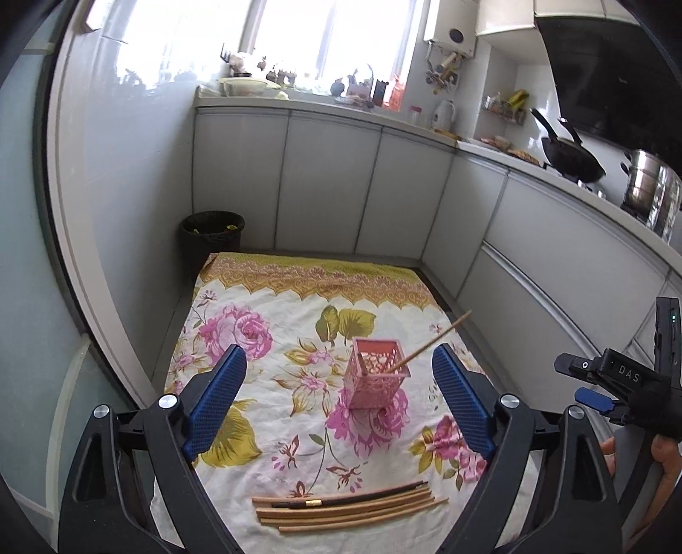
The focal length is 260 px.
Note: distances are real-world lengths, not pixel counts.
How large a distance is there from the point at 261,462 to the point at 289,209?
1.034 metres

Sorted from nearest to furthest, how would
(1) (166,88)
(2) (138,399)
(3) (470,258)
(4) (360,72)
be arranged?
(2) (138,399) → (1) (166,88) → (3) (470,258) → (4) (360,72)

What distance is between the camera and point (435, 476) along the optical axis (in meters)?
0.298

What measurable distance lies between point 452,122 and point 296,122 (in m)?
1.110

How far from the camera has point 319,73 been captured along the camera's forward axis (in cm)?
129.8

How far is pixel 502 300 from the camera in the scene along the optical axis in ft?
2.874

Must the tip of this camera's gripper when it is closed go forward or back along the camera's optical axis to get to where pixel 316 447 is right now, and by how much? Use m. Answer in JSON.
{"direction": "forward", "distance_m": 0.194}

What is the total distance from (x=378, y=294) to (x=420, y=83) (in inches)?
61.08

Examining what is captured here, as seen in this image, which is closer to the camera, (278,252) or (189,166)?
(189,166)

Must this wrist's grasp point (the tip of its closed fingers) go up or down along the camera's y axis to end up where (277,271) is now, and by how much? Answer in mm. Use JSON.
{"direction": "up", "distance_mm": 55}

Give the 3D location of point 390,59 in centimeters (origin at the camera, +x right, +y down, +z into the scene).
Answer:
(33.3, -148.5, 129.9)

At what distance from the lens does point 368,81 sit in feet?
4.241

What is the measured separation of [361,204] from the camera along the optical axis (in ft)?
3.949

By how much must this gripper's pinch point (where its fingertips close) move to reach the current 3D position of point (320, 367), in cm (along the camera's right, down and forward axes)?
(-3.7, 12.5, 32.5)

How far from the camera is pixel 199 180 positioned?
3.167 feet

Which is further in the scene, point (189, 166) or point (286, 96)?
point (286, 96)

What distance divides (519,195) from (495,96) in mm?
897

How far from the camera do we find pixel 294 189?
1.096 metres

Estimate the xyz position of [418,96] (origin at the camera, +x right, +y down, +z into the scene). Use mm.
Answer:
(513, -1214, 1384)

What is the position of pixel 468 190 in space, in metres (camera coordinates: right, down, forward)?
(0.585, -0.408, 1.060)

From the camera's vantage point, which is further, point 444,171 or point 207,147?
point 444,171

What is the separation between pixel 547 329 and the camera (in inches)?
25.92

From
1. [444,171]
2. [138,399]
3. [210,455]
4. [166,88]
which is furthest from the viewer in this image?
[444,171]

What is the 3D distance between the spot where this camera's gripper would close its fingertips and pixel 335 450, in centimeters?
29.1

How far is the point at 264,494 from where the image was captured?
0.242 m

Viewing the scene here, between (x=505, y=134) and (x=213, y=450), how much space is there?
2.031 metres

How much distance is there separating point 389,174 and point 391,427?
106.7cm
